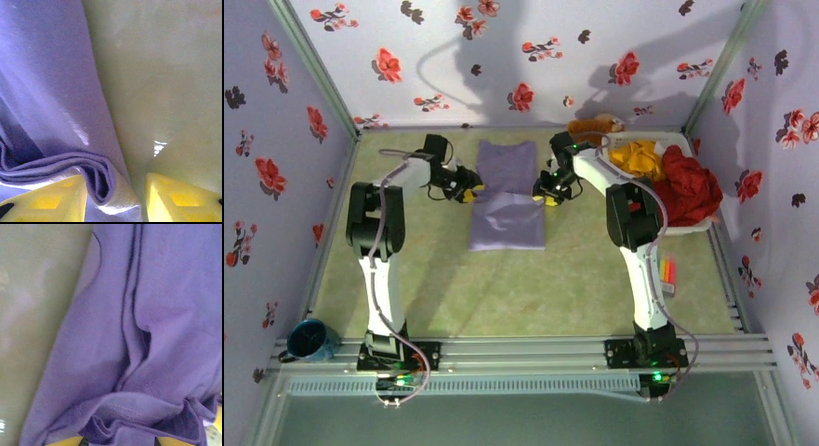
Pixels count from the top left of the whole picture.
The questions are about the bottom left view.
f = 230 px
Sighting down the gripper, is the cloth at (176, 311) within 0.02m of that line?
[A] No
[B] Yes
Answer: A
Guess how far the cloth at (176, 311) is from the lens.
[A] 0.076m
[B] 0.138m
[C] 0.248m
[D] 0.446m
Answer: B
